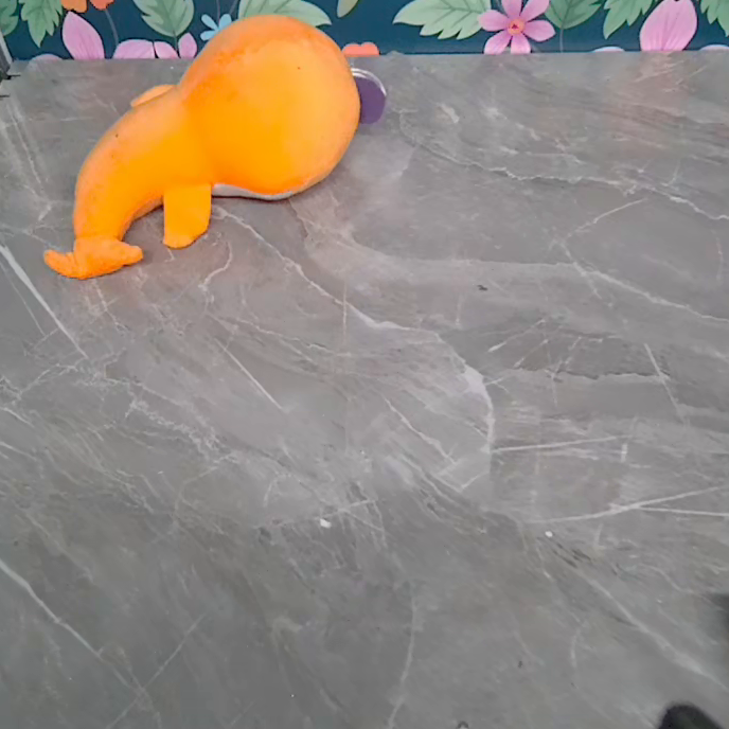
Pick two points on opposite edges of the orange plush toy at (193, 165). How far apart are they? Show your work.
Physical size: about 22.0 cm
Opposite edges: (58, 272), (341, 50)
Size in pixels = sqrt((341 - 58)^2 + (272 - 50)^2) = 360 px
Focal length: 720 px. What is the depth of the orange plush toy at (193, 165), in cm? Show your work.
Depth = focal length * physical size / size in pixels = 720 * 22.0 / 360 = 44.0 cm
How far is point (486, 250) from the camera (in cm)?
45.0
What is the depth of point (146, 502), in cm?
36.5
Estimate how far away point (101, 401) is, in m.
0.405
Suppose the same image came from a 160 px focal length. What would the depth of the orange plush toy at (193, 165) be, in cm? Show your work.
Depth = focal length * physical size / size in pixels = 160 * 22.0 / 360 = 9.8 cm
